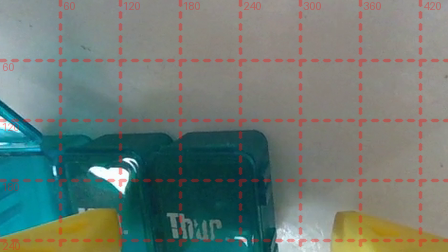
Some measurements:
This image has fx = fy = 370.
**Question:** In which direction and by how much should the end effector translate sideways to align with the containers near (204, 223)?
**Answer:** Left 0.6 cm

